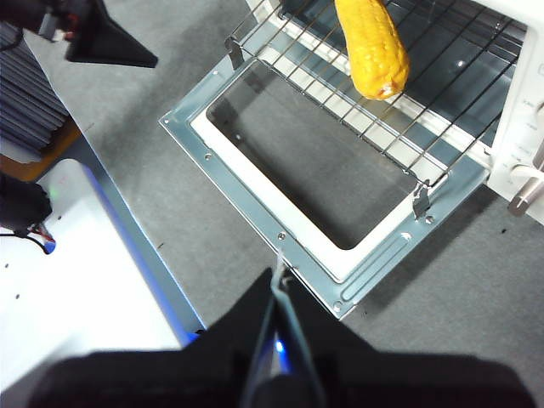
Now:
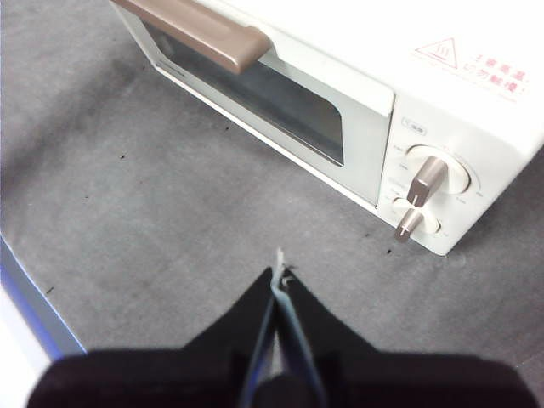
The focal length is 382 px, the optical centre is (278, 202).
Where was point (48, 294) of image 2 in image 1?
[159, 249]
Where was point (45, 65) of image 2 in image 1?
[157, 35]
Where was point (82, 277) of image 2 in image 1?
[189, 235]
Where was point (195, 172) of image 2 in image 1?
[293, 139]
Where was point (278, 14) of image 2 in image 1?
out of view
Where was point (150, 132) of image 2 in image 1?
[251, 98]
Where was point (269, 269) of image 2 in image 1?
on the gripper
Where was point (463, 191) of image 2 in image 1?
out of view
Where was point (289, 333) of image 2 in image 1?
on the gripper
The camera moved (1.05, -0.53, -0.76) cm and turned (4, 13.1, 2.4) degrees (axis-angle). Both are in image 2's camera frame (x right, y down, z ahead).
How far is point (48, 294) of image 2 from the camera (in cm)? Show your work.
In image 1: (159, 249)
Lens distortion: small
With the camera's turn undone = (159, 249) rotated by (-4, -13.1, -2.4) degrees = (55, 291)
Parallax in x = 55 - 48 = 7 px, too small to triangulate
Depth by eye ≈ 38.0 cm
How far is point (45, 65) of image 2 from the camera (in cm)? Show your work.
In image 1: (157, 35)
Lens distortion: small
With the camera's turn undone = (157, 35) rotated by (-4, -13.1, -2.4) degrees = (50, 57)
Parallax in y = 57 - 65 = -8 px, too small to triangulate
Depth by eye ≈ 49.4 cm
